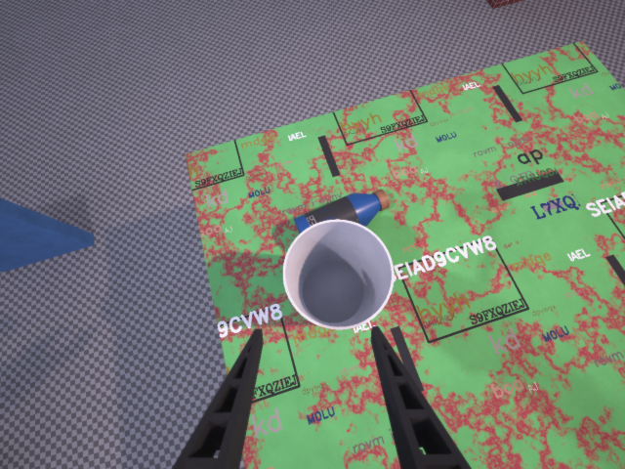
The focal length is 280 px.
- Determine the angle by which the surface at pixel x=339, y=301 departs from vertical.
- 90°
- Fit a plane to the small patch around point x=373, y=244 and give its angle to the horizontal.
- 89°
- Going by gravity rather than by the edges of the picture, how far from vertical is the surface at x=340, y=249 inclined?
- 1°
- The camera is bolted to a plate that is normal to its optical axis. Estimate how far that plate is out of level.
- 18°
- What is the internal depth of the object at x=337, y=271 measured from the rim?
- 6.2 inches
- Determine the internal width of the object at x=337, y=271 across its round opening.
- 3.6 inches
